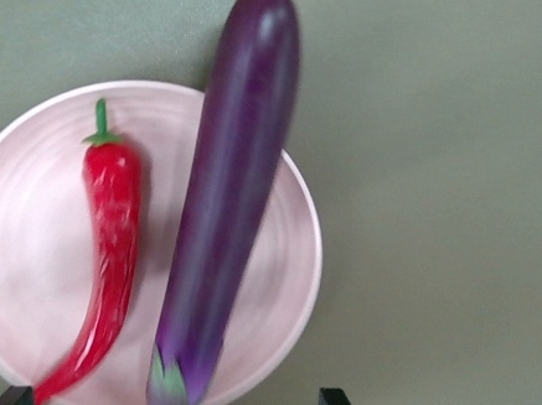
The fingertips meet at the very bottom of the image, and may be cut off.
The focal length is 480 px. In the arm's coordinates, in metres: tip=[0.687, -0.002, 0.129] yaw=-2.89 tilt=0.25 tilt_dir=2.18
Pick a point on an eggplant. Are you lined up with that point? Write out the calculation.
Eggplant: at (252, 84)
Spot straight below the gripper: (172, 288)
Gap right in the image ≈ 0.037 m
Gap up in the image ≈ 0.100 m
Image right, in the arm's axes = (cos(yaw), sin(yaw)) = (cos(-2.89), sin(-2.89)) = (-0.969, -0.249)
Image up, in the arm's axes = (-sin(yaw), cos(yaw)) = (0.249, -0.969)
Move = gap right * image right + gap up * image up = 0.037 * (-0.969, -0.249) + 0.100 * (0.249, -0.969) = (-0.011, -0.106) m
New position = tip + move = (0.687, -0.002) + (-0.011, -0.106) = (0.676, -0.108) m
Distance to move = sqrt((-0.011)^2 + (-0.106)^2) = 0.107 m
Lined up (within 0.02 m)? 0.107 >= 0.02, so no
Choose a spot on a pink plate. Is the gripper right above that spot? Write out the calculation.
Pink plate: at (19, 239)
Spot straight below the gripper: (172, 288)
Gap right in the image ≈ -0.084 m
Gap up in the image ≈ 0.016 m
Image right, in the arm's axes = (cos(yaw), sin(yaw)) = (cos(-2.89), sin(-2.89)) = (-0.969, -0.249)
Image up, in the arm's axes = (-sin(yaw), cos(yaw)) = (0.249, -0.969)
Move = gap right * image right + gap up * image up = -0.084 * (-0.969, -0.249) + 0.016 * (0.249, -0.969) = (0.085, 0.005) m
New position = tip + move = (0.687, -0.002) + (0.085, 0.005) = (0.772, 0.003) m
Distance to move = sqrt(0.085^2 + 0.005^2) = 0.085 m
Lined up (within 0.02 m)? 0.085 >= 0.02, so no
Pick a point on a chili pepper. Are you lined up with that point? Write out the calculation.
Chili pepper: at (112, 162)
Spot straight below the gripper: (172, 288)
Gap right in the image ≈ -0.027 m
Gap up in the image ≈ 0.062 m
Image right, in the arm's axes = (cos(yaw), sin(yaw)) = (cos(-2.89), sin(-2.89)) = (-0.969, -0.249)
Image up, in the arm's axes = (-sin(yaw), cos(yaw)) = (0.249, -0.969)
Move = gap right * image right + gap up * image up = -0.027 * (-0.969, -0.249) + 0.062 * (0.249, -0.969) = (0.042, -0.053) m
New position = tip + move = (0.687, -0.002) + (0.042, -0.053) = (0.729, -0.055) m
Distance to move = sqrt(0.042^2 + (-0.053)^2) = 0.068 m
Lined up (within 0.02 m)? 0.068 >= 0.02, so no
